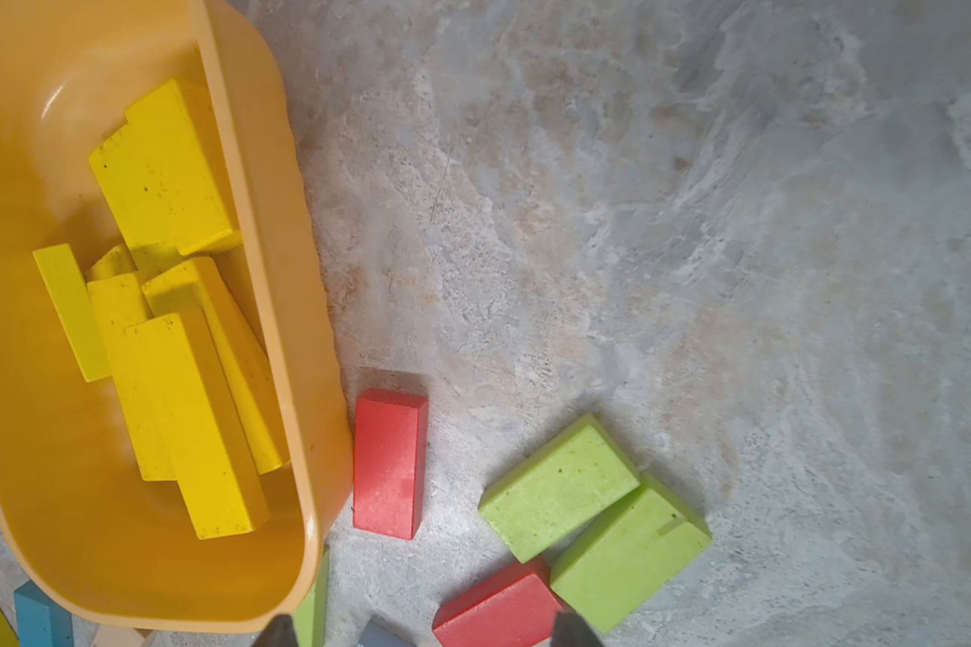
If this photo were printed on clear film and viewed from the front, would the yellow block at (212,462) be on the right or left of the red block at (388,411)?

Left.

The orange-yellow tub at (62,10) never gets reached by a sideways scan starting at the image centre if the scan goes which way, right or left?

Right.

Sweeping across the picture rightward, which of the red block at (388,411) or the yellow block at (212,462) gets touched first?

The yellow block.

